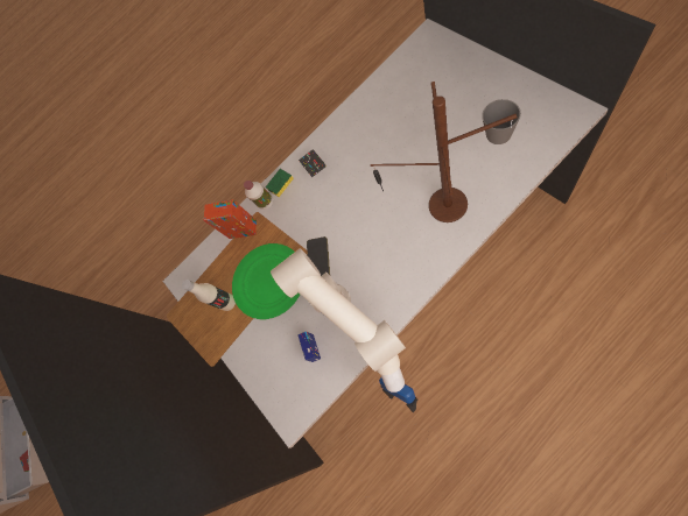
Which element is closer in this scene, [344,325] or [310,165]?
[344,325]

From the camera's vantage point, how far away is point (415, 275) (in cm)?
127.0

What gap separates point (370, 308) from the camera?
127.6 cm

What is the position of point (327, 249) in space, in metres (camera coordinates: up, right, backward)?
(0.027, -0.057, -1.371)

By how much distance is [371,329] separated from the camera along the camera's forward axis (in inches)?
36.86

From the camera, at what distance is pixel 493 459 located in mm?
1633

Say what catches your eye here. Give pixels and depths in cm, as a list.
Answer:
- box (230, 219): 134.8 cm
- phone (318, 254): 137.4 cm
- bottle (210, 295): 127.6 cm

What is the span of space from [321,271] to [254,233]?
0.300 m

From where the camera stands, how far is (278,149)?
242.9cm

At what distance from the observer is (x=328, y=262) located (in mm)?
1355

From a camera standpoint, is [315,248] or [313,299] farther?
[315,248]

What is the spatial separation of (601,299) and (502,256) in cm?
42.7

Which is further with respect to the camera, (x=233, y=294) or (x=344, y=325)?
(x=233, y=294)

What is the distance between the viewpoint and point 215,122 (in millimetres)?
2637

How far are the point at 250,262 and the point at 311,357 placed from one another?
0.423 meters

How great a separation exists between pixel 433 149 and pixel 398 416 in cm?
111.8

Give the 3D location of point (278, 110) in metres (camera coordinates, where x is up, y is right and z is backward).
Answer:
(0.910, -0.407, -2.530)

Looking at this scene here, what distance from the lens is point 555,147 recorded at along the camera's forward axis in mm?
1283
